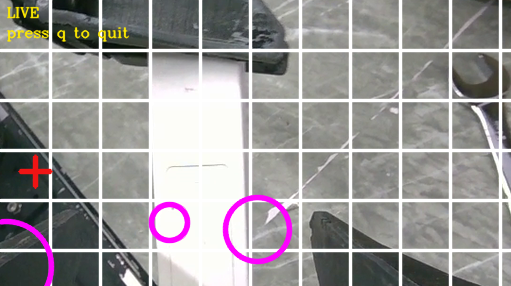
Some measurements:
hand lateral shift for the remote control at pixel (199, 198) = right by 0.2 cm
